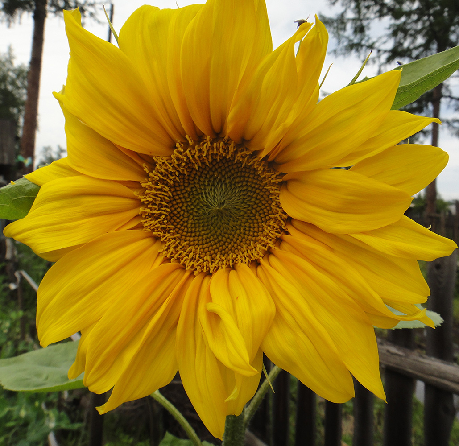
Question: Which is the more distant of the flower stem at pixel x=259, y=395 and the yellow petal at pixel x=200, y=362?
Answer: flower stem

Question: Please tell me the depth of point x=52, y=280 as seen from the camera. [millimetres] Number only.
Answer: 209

Question: What's the camera depth reading for point x=324, y=245 in millimetres? Number only.
Answer: 216

Question: Camera-to-point x=325, y=350 range in millimetres? Number only.
Answer: 194

